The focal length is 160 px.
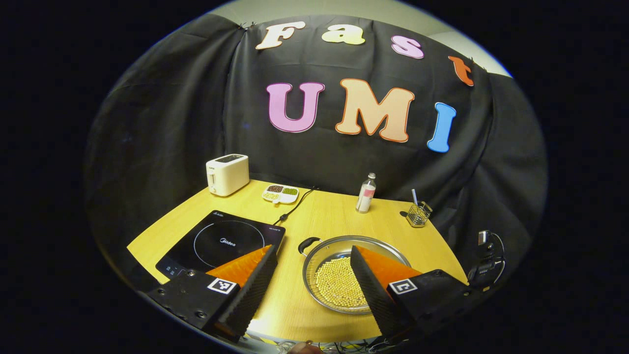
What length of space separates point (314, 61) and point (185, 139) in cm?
74.1

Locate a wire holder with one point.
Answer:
(418, 215)

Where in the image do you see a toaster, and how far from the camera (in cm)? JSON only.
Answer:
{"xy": [227, 167], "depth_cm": 59.8}

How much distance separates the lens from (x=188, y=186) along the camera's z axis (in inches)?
23.34

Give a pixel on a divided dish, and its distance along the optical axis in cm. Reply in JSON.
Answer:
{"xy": [280, 193], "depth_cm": 70.4}

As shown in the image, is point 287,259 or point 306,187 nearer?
point 287,259

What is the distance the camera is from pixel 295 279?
0.321 m

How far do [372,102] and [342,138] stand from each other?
24.9cm

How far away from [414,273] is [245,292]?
124 millimetres

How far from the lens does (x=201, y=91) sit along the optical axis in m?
0.498

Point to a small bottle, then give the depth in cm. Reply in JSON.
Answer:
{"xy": [366, 193], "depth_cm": 61.9}

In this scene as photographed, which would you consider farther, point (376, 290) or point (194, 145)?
point (194, 145)

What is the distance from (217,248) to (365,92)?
2.746 feet

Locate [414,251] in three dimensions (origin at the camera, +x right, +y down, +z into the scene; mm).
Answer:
(352, 281, 418)

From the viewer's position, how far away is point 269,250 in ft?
0.449

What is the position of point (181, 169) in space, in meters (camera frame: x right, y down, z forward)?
(-0.619, -0.059, 0.530)

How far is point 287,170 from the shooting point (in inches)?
33.28

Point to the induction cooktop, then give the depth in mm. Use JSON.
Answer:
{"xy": [224, 242], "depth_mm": 329}

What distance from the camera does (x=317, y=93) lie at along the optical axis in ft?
2.060

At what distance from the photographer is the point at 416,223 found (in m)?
0.541

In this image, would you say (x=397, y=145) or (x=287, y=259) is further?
(x=397, y=145)

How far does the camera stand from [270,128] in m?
0.758
